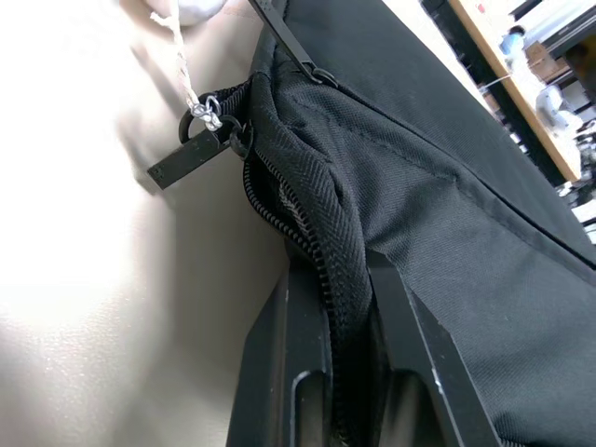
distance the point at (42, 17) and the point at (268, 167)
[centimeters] 9.7 centimeters
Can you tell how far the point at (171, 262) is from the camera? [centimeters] 10.6 centimeters
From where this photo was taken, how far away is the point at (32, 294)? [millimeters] 83 millimeters
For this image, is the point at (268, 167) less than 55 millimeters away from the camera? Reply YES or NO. NO
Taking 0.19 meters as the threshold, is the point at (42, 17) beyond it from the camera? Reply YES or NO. NO
